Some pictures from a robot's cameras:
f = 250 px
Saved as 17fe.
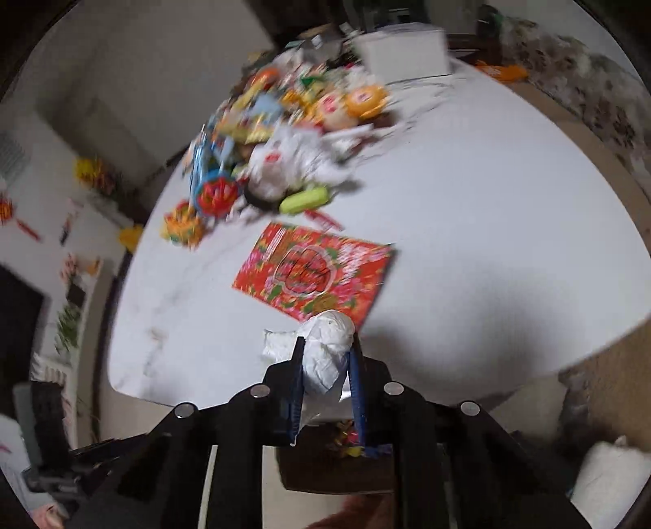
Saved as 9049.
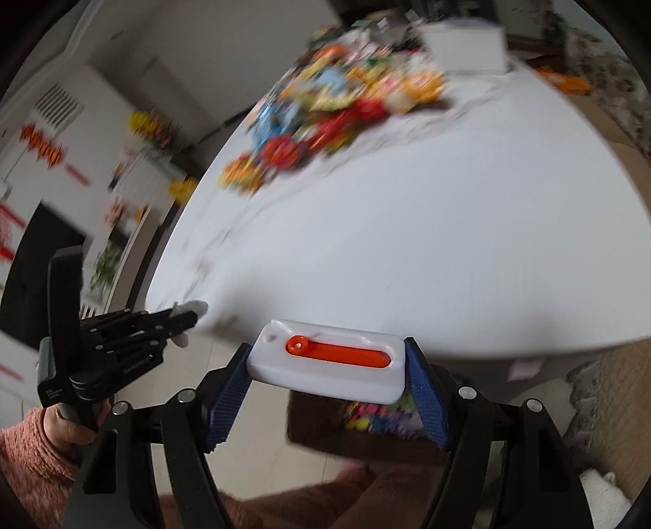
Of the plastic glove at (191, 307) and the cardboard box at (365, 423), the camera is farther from the cardboard box.
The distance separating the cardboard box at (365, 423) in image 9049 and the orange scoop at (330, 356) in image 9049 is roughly 76 cm.
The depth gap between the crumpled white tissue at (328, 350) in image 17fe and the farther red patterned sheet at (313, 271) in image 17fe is 11 cm.
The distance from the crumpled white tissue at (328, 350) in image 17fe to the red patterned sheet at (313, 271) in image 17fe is 12 cm.
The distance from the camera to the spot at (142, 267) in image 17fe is 37 cm.
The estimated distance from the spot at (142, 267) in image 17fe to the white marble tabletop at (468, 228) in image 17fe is 49 cm.
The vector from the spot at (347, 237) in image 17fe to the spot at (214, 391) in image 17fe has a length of 19 cm.
